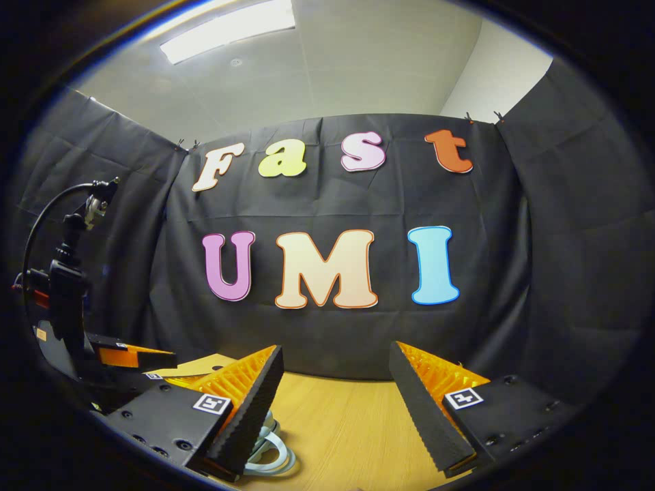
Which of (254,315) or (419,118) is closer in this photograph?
(254,315)

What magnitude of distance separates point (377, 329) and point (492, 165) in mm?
974

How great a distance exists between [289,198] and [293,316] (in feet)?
1.718

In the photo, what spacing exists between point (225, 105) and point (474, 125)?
2682 millimetres

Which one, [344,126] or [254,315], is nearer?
[254,315]

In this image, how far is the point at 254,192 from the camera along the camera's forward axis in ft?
2.960

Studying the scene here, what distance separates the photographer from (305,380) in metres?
0.659

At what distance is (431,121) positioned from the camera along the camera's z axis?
34.38 inches

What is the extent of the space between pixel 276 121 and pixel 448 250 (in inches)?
107.28

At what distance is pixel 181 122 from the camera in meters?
2.110

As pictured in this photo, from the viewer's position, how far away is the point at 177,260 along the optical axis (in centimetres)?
85.8

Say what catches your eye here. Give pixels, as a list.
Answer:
- lit panel (229, 28)
- white ceiling (362, 61)

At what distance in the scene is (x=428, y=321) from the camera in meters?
0.661

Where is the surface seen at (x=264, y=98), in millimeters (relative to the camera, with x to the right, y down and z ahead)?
(-761, -1967, 1943)

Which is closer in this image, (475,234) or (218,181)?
(475,234)

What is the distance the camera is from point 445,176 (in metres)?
0.789

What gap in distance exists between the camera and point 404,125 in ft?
2.927

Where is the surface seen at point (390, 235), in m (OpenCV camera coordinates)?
(0.229, -0.041, 0.769)
